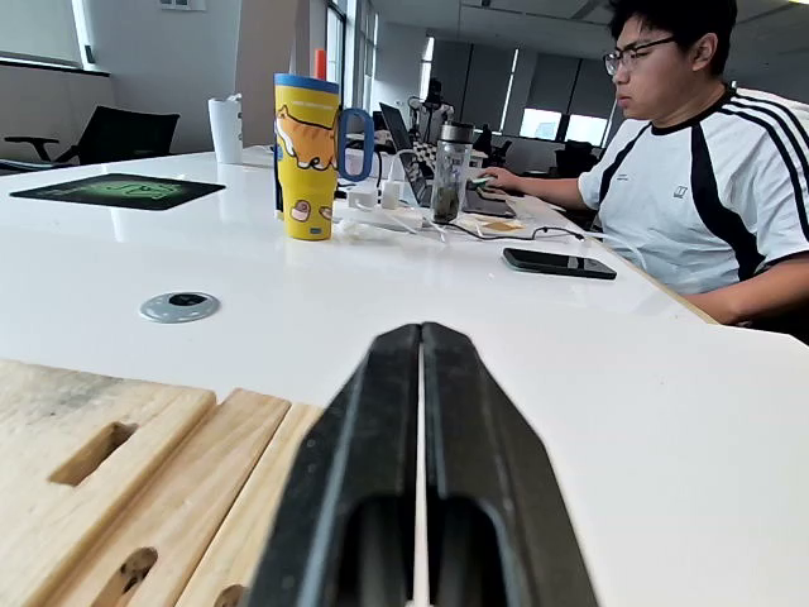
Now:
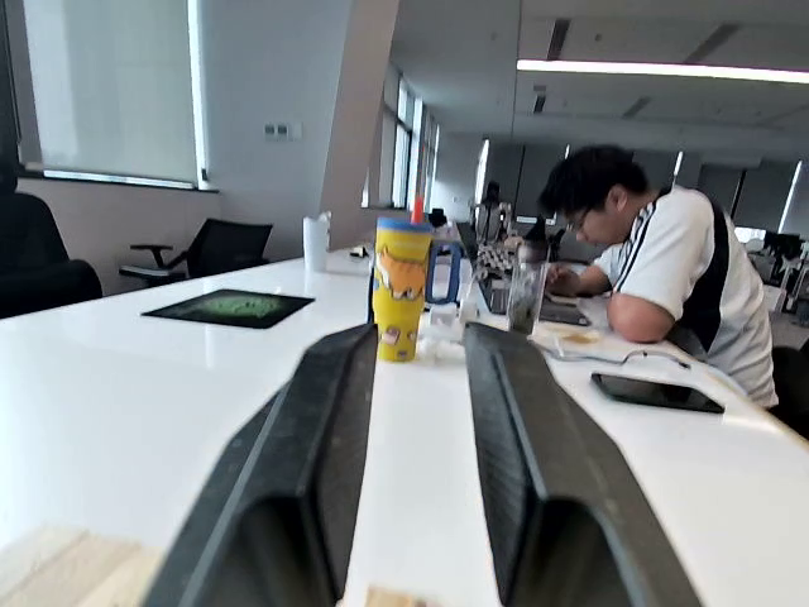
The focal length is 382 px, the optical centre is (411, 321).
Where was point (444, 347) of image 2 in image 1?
[364, 227]
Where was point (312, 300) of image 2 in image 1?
[222, 187]
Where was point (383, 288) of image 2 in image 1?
[287, 157]
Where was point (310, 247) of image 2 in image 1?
[219, 134]
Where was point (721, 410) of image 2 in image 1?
[612, 277]
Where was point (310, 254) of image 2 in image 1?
[220, 143]
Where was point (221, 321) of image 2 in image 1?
[110, 202]
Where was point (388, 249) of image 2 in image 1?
[288, 110]
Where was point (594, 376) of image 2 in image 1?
[506, 250]
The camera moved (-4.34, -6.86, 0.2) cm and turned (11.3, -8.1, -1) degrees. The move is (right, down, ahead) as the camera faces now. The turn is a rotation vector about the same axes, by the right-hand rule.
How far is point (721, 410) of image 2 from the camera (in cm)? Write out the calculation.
In image 1: (612, 277)
Lens distortion: small
With the camera's turn undone = (612, 277) rotated by (-11.3, 8.1, 1) degrees = (687, 357)
Shift in y = 357 - 410 = -53 px
Pixels from centre = 357 - 321 = 36 px
Depth = (focal length × move down - pixels from centre × move ahead) / shift = (382 × (-6.86) - 36 × 0.2) / (-53) = (-2620.52 - 7.2) / (-53) = -2627.72 / (-53) = 49.6 cm
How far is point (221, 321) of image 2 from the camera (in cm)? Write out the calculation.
In image 1: (110, 202)
Lens distortion: small
With the camera's turn undone = (110, 202) rotated by (-11.3, 8.1, 1) degrees = (200, 284)
Shift in y = 284 - 321 = -37 px
Pixels from centre = 284 - 321 = -37 px
Depth = (focal length × move down - pixels from centre × move ahead) / shift = (382 × (-6.86) - (-37) × 0.2) / (-37) = (-2620.52 - (-7.4)) / (-37) = -2613.12 / (-37) = 70.6 cm
